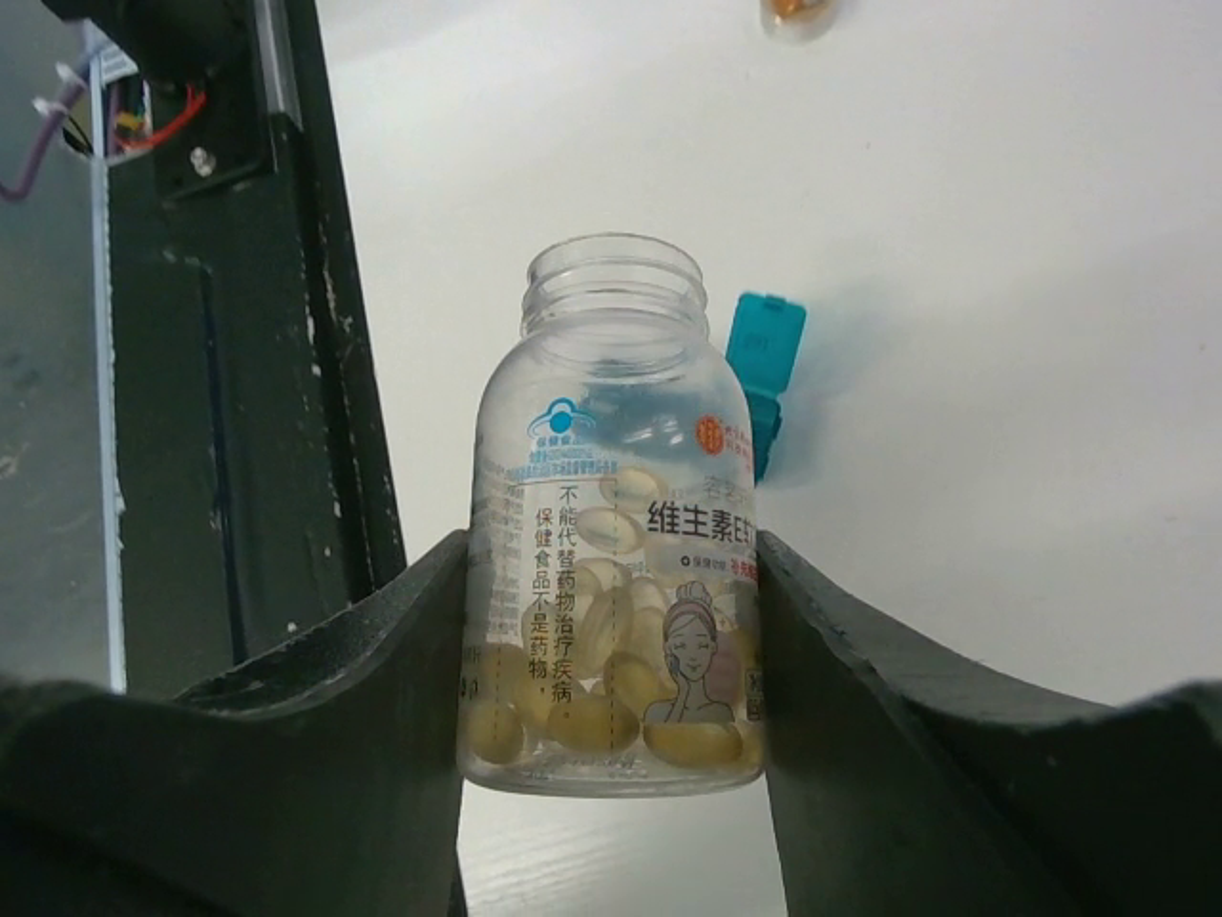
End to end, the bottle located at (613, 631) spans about 94 mm.
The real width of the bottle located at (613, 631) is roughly 47 mm.
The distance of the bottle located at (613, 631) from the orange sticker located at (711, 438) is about 36 mm.
